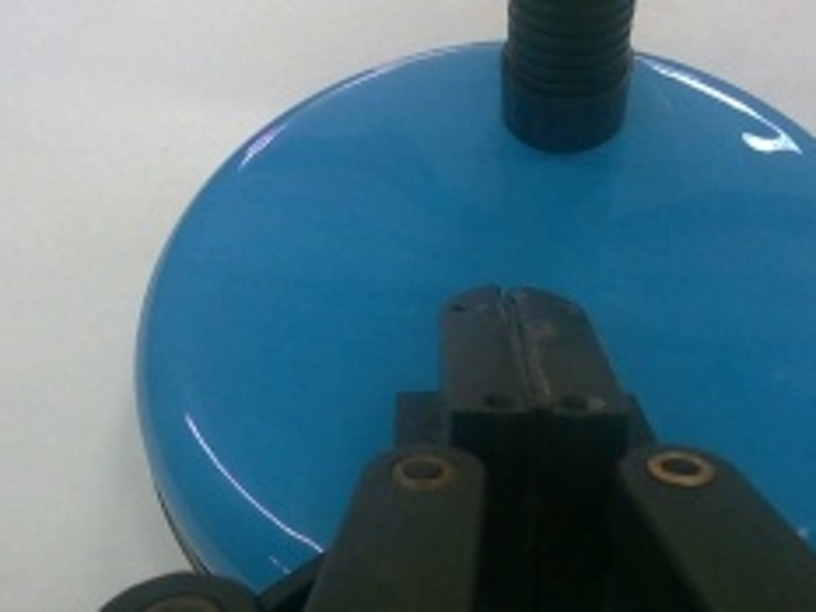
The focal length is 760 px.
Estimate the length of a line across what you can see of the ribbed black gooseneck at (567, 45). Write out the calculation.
Physical span ≈ 2.2 cm
Endpoints: (509, 43), (628, 48)
Span in pixels = √((628 − 509)² + (48 − 43)²) = 119 px
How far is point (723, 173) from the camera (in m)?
0.144
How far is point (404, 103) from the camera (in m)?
0.159
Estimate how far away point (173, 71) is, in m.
0.209
